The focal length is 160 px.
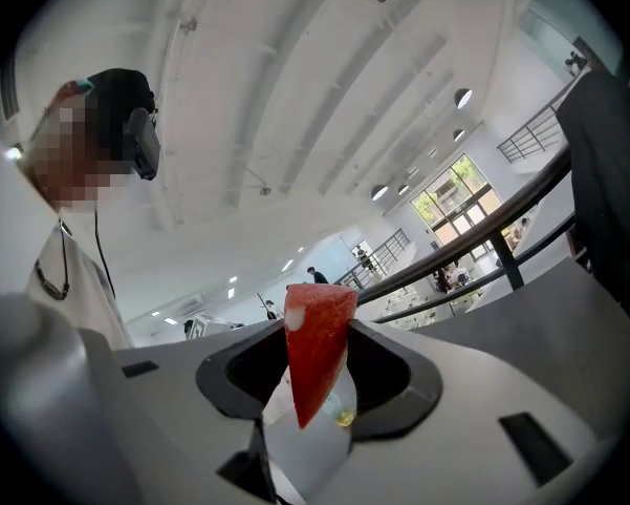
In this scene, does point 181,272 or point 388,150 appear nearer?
point 181,272

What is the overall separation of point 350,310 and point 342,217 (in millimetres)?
5102

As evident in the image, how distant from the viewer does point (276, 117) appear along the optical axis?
204.7cm

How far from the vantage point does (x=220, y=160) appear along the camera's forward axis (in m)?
2.12

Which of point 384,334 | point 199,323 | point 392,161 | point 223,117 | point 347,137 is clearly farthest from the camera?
point 392,161

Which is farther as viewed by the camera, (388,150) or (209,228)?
(388,150)

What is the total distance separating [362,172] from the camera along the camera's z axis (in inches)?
185.20

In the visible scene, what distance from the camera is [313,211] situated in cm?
443.3

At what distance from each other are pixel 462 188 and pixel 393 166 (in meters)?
2.85

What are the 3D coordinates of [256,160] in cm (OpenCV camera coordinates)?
(-109.6, -170.0, 258.5)

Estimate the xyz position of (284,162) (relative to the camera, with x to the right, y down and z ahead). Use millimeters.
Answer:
(-661, -1931, 3087)

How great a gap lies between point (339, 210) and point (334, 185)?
834 mm

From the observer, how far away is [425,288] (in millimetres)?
5490

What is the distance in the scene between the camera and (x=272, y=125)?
2151 millimetres

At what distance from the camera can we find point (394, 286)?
778 millimetres

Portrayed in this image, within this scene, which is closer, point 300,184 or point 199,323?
point 199,323

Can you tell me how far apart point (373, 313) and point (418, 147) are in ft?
19.29

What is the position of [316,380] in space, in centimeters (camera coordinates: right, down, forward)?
(0.0, 7.8, 8.2)

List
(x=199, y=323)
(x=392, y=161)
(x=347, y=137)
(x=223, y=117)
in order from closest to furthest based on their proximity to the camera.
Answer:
(x=199, y=323) < (x=223, y=117) < (x=347, y=137) < (x=392, y=161)

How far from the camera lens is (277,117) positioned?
6.745 ft

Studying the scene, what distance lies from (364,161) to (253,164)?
3243 millimetres

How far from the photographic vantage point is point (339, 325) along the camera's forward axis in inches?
3.44

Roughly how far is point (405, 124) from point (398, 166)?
203.2cm
